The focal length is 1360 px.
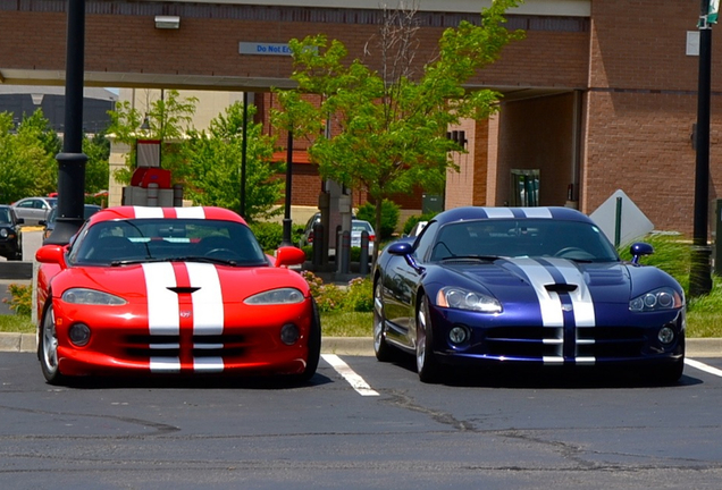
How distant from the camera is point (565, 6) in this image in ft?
93.9

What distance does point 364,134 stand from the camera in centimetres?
2402

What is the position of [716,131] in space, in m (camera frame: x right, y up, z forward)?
(7.64, 2.45, 29.08)

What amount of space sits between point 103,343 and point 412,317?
2572 mm

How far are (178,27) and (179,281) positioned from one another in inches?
738

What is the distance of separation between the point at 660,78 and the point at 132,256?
2027 cm

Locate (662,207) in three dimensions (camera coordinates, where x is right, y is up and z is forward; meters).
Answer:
(6.49, 0.82, 29.17)

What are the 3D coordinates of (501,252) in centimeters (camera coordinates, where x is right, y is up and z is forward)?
(116, -6, 1121)

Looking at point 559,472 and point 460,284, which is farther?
point 460,284

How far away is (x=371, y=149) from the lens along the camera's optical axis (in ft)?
78.5

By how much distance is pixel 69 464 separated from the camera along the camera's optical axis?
6.71 metres

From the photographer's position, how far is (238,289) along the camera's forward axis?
9.78m

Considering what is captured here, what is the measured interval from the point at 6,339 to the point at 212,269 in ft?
10.6

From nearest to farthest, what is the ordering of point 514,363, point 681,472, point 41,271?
point 681,472
point 514,363
point 41,271

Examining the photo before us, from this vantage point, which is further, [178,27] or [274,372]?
[178,27]

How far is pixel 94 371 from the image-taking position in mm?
9539

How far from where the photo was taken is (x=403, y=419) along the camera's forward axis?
8.42 meters

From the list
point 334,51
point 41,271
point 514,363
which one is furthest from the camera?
point 334,51

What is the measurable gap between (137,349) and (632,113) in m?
21.0

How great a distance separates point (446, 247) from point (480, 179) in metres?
33.7

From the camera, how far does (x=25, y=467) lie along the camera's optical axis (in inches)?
260

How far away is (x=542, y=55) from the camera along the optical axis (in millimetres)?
28828
